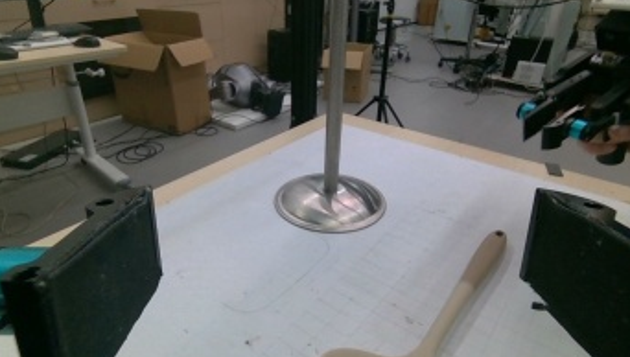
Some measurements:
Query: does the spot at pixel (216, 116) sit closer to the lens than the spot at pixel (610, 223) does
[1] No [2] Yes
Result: [1]
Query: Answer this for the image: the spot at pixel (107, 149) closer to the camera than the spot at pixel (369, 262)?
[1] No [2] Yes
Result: [1]
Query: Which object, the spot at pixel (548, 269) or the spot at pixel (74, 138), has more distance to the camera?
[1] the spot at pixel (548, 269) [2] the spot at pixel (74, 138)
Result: [2]
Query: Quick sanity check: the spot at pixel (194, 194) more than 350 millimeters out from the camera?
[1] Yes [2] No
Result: [1]
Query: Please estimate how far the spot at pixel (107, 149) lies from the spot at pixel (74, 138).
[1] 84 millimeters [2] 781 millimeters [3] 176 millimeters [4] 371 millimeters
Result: [3]
